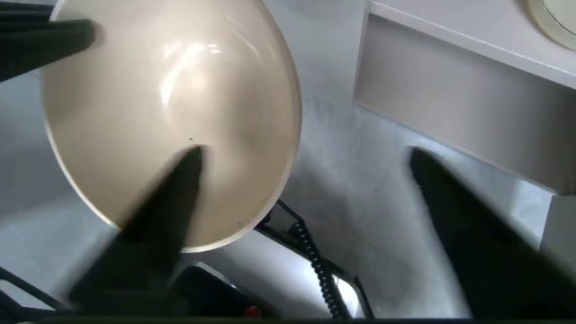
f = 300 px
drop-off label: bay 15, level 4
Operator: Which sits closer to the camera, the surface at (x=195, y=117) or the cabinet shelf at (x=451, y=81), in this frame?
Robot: the surface at (x=195, y=117)
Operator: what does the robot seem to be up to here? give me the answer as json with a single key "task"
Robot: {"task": "handling a beige plate, maybe passing it over or putting it away"}
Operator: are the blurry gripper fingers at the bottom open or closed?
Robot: open, spread wide apart
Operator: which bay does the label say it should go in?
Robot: it should go in bay 15.
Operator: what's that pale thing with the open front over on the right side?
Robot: a white shelf unit
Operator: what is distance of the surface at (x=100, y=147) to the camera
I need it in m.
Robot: 0.188 m
